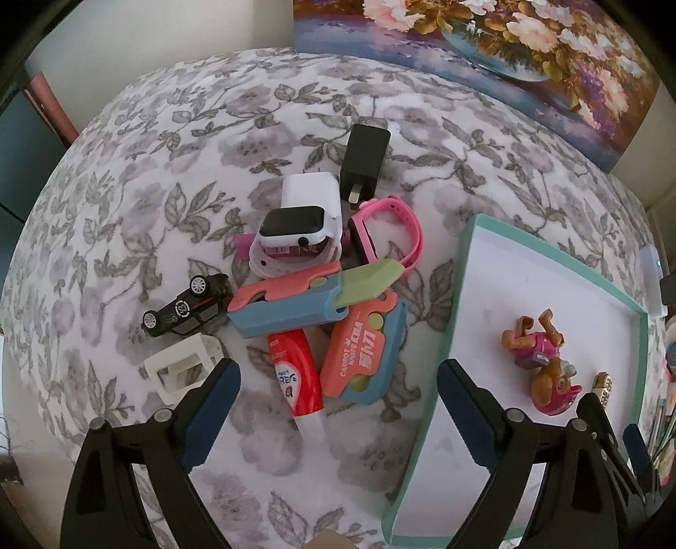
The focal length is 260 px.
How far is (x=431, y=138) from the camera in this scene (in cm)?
22.0

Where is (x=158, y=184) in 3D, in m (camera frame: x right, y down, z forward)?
(-0.188, -0.111, 0.210)

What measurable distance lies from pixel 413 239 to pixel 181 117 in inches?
13.41

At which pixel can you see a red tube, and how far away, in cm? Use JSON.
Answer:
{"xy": [295, 372], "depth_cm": 14.1}

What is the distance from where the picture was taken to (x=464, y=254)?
162mm

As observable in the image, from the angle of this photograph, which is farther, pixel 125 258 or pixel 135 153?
pixel 135 153

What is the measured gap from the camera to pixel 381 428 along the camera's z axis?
15.1cm

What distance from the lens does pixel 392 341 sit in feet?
0.49

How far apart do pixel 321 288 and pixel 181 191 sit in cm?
18.7

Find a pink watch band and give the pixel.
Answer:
(390, 225)

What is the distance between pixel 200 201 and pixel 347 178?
135mm

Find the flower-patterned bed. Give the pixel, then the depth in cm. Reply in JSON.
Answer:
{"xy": [140, 178], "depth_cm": 21.5}

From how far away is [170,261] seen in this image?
18.5 centimetres

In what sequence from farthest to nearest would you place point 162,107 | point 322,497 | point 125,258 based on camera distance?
1. point 162,107
2. point 125,258
3. point 322,497

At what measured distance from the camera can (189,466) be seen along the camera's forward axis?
2.23 inches

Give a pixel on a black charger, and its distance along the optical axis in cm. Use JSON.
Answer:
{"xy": [365, 162], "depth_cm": 16.6}

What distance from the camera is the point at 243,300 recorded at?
0.15 m

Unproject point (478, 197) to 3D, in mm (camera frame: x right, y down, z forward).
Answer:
(128, -83, 199)

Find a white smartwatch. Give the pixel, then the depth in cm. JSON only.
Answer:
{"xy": [295, 230], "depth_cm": 13.7}

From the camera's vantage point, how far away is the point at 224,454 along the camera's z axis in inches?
5.65

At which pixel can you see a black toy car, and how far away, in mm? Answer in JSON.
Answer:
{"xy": [185, 304], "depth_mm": 145}

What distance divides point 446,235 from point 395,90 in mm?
216

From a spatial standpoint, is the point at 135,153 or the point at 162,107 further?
the point at 162,107
